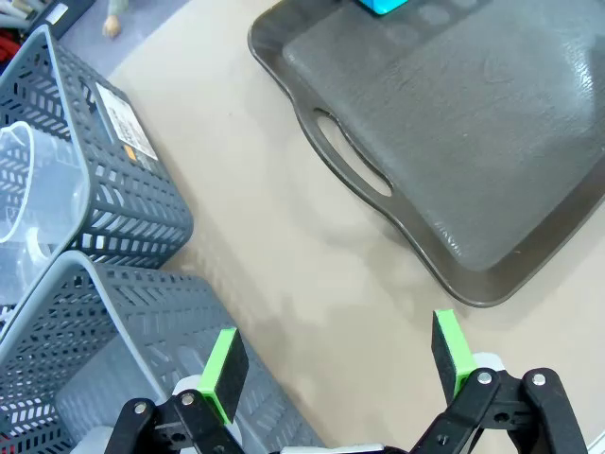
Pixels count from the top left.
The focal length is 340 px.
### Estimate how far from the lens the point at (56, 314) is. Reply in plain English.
The depth of the point at (56, 314) is 18.0 centimetres.

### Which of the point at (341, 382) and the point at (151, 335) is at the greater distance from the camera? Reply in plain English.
Depth comparison of the point at (341, 382) and the point at (151, 335): the farther is the point at (341, 382).

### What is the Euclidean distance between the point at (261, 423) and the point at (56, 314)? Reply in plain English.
The point at (261, 423) and the point at (56, 314) sit about 15.1 centimetres from each other.

